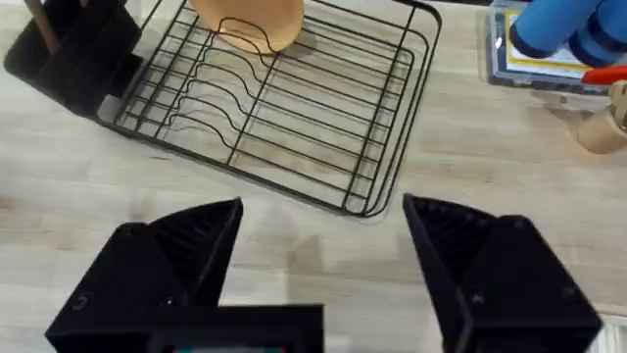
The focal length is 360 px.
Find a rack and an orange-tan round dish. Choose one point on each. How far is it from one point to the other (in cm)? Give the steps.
Rack: pixel (295, 117), depth: about 52.4 cm
Orange-tan round dish: pixel (233, 18), depth: about 52.0 cm
Gap in the image plane: about 16.9 cm
Depth gap = 52.4 - 52.0 = 0.4 cm
Distance = sqrt(gap in the image plane^2 + depth gap^2) = sqrt(16.9^2 + 0.4^2) = 16.9 cm
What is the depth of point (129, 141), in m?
0.51
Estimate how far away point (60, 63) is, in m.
0.40
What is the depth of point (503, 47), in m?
0.53
